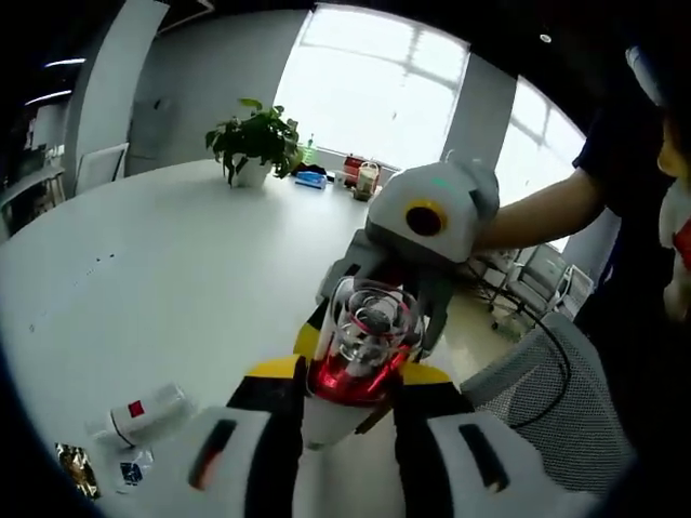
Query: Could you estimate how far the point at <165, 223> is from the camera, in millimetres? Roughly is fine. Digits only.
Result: 392
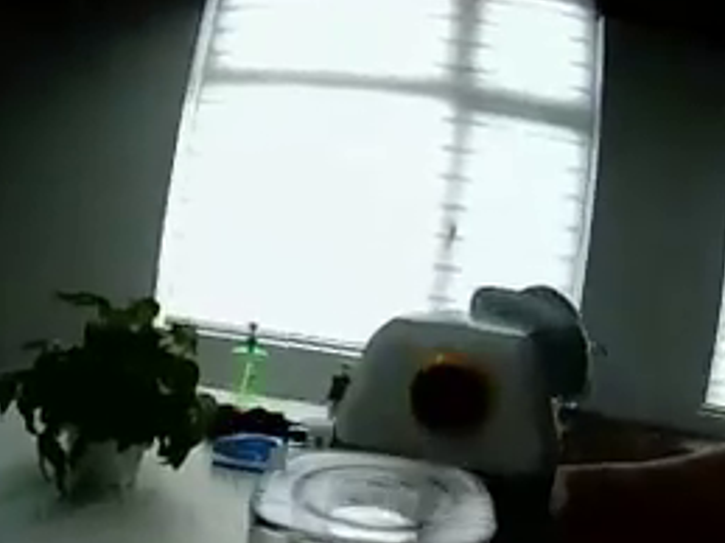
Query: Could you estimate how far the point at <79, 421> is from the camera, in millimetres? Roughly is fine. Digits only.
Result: 830
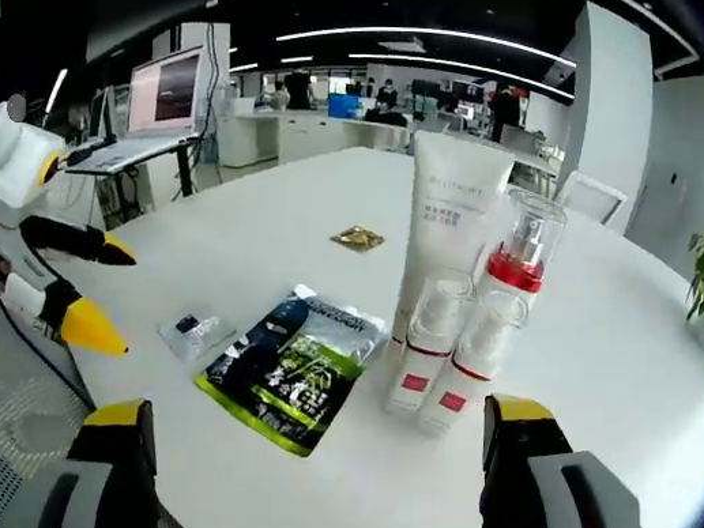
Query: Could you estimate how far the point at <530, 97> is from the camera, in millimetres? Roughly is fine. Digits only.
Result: 4072
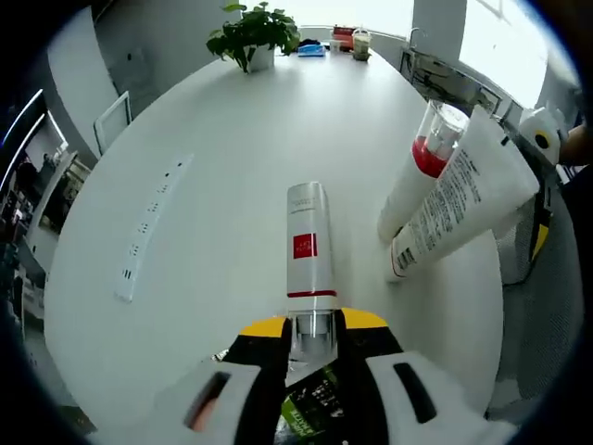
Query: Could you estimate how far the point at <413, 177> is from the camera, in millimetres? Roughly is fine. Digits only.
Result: 136
